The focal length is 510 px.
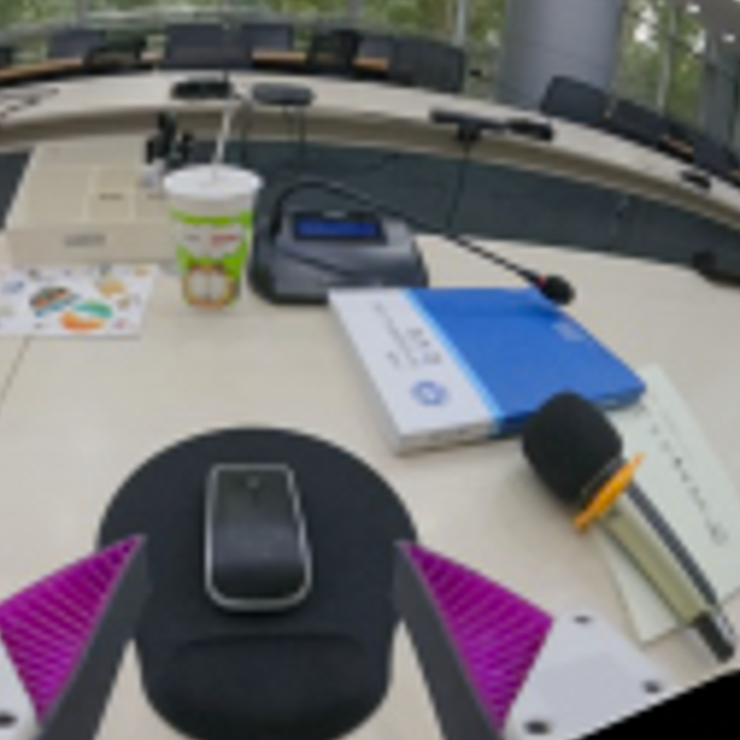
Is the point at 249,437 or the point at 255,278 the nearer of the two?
the point at 249,437

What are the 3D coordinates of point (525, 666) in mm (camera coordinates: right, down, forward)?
(37, 63, 93)

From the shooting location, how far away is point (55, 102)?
1.368m

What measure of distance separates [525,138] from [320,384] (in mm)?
1665

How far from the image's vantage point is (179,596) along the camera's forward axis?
27.0 cm

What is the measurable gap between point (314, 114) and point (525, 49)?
116.34 inches

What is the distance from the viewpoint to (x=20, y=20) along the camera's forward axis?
10.420ft

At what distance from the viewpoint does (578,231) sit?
312.4 cm

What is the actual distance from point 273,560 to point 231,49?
2.563 metres

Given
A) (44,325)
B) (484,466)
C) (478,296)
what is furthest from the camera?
(478,296)

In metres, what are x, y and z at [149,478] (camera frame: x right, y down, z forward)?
(-0.152, 0.078, 0.332)

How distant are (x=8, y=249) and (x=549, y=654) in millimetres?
654

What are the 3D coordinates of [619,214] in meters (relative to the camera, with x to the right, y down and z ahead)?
(1.711, -0.994, 3.021)

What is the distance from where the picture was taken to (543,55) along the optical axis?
3319 mm

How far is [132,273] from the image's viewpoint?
0.543m

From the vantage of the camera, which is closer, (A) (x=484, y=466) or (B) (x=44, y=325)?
(A) (x=484, y=466)

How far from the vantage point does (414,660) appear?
27.1 centimetres

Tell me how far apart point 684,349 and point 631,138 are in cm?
391.2

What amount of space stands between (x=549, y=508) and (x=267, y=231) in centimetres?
42.4

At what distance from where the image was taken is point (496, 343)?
0.506 metres

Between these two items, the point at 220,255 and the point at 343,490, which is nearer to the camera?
the point at 343,490

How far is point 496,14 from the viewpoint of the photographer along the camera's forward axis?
181.45 inches

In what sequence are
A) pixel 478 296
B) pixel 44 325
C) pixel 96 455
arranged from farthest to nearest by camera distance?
pixel 478 296, pixel 44 325, pixel 96 455
